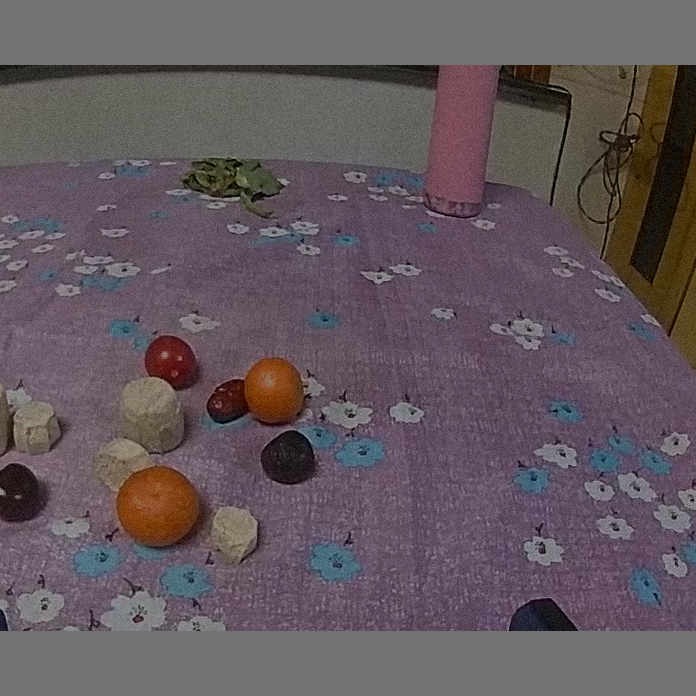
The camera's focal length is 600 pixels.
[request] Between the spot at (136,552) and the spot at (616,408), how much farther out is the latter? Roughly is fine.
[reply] The gap is 141 mm.
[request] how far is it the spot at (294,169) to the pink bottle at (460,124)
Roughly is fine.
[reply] 228 mm
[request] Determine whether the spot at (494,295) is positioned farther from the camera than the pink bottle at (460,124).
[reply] No
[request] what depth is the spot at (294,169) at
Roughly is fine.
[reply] Maybe 730 mm.
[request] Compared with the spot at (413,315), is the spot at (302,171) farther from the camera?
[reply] Yes
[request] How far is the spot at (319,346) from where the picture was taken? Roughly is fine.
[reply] Maybe 391 mm.
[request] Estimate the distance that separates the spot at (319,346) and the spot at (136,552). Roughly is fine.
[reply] About 193 mm, straight-line.
